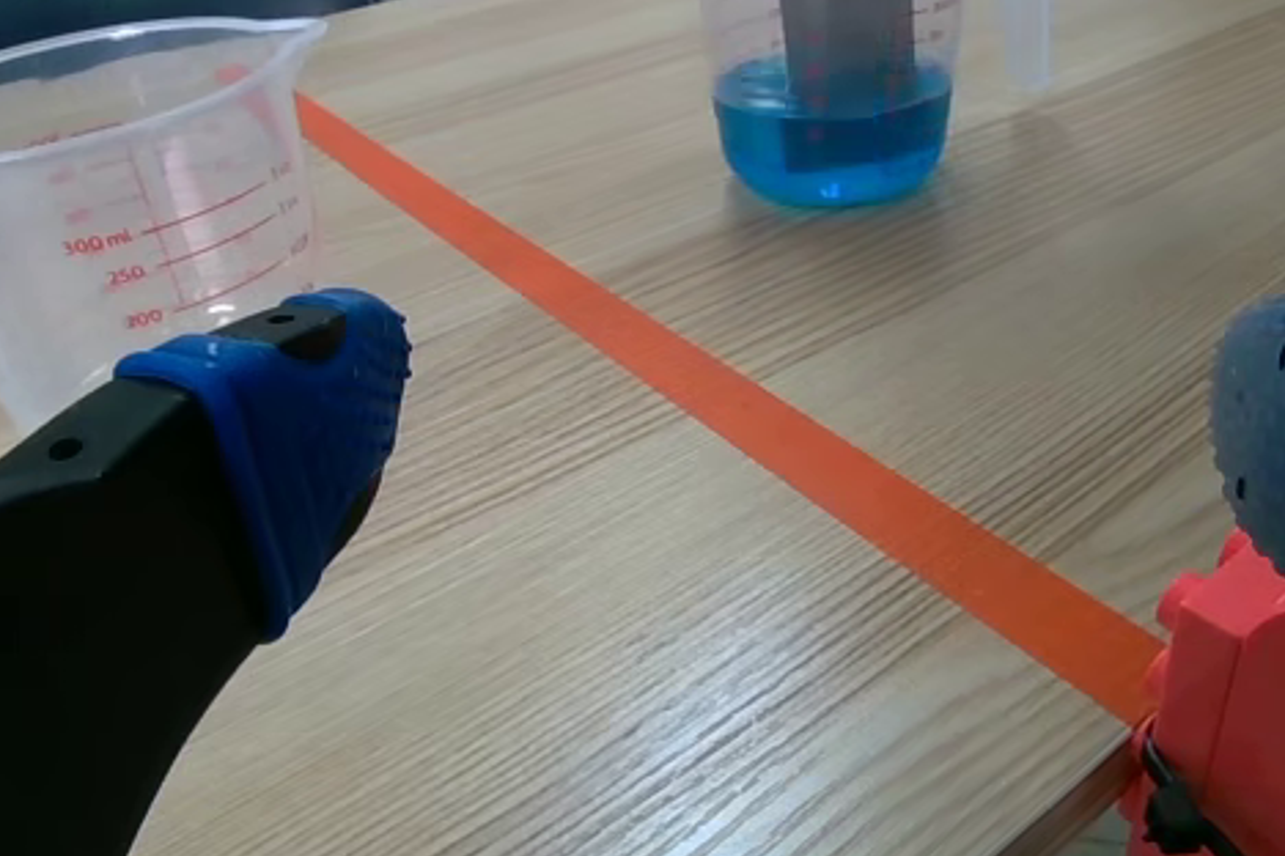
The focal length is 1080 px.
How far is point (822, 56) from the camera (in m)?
0.322
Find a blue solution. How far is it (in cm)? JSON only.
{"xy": [847, 144], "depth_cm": 33.5}
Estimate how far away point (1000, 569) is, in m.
0.207
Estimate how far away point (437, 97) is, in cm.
48.5
